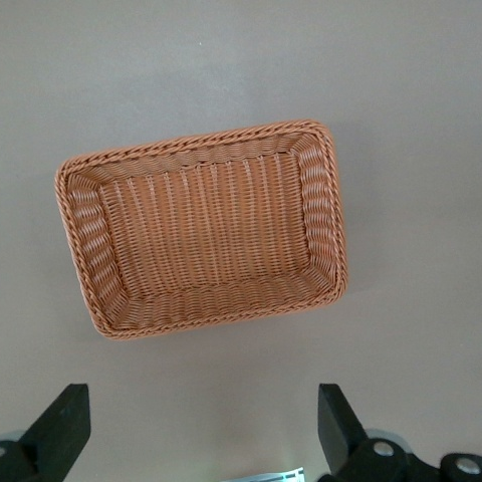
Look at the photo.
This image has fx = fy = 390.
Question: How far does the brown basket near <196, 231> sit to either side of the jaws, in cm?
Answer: left: 3.6 centimeters

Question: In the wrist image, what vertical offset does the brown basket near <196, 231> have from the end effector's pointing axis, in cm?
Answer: up: 4.8 centimeters

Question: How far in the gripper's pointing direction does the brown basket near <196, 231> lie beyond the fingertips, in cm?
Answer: 38.7 centimeters

